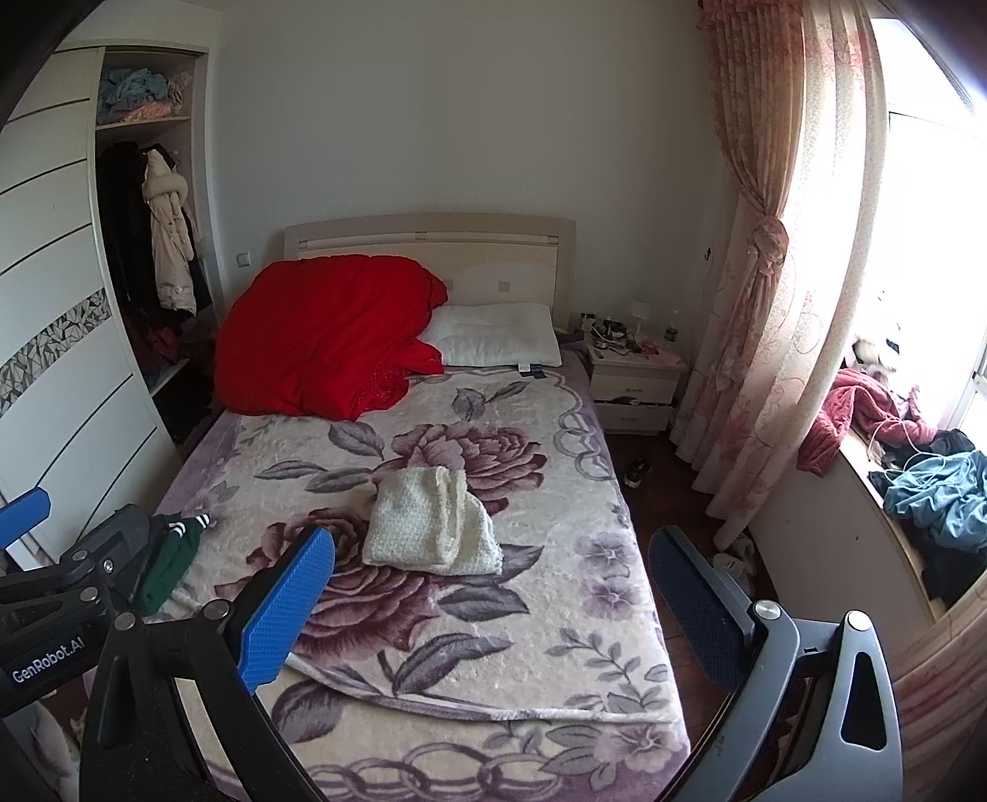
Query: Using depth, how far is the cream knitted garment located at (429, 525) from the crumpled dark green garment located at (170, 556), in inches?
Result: ~29.3 inches
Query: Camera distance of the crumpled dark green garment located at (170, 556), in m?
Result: ~0.721 metres
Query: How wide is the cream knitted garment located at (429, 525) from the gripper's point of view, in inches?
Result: ~12.8 inches
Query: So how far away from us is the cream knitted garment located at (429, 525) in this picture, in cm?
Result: ~94.7 centimetres
